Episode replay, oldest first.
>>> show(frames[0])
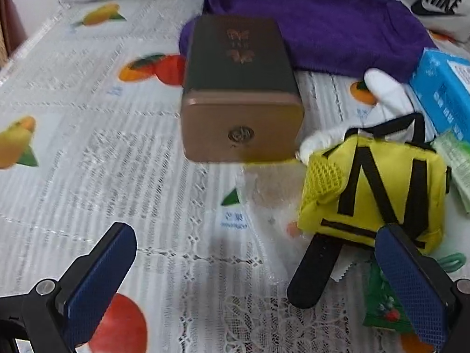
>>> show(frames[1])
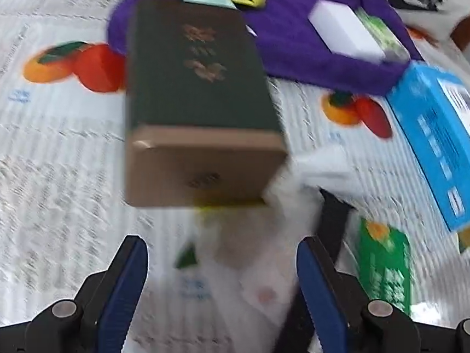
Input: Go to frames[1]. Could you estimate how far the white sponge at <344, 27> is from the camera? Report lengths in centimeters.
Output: 31cm.
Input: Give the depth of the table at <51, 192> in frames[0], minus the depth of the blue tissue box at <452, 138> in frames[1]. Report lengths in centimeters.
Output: -7cm.
